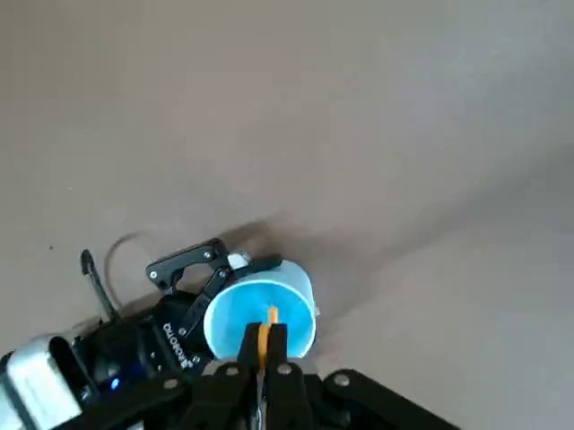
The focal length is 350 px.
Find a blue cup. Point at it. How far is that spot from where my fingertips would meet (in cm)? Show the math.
Where the fingertips would meet: pixel (269, 338), depth: about 15.6 cm
Blue cup: pixel (283, 287), depth: about 25.5 cm
Ahead = object depth - fingertip depth = 25.5 - 15.6 = 9.9 cm
Right of the fingertips: about 0.5 cm
Down from the fingertips: about -0.3 cm
Total distance = sqrt(ahead^2 + right^2 + down^2) = sqrt(9.9^2 + 0.5^2 + (-0.3)^2) = 9.9 cm
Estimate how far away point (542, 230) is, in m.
0.279
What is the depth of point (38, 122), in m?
0.354
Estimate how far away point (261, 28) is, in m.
0.300
